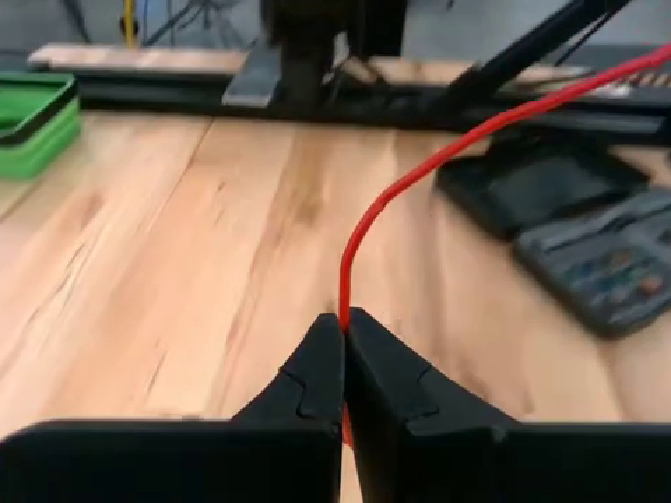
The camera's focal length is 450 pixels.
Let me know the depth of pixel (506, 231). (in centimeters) 34.2 centimeters
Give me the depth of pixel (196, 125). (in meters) 0.461 meters
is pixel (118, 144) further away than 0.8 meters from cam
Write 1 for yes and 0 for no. 0
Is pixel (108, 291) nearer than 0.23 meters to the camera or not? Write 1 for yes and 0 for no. 0
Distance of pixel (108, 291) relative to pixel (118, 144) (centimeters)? 19.6 centimeters
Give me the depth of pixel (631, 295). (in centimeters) 29.4 centimeters
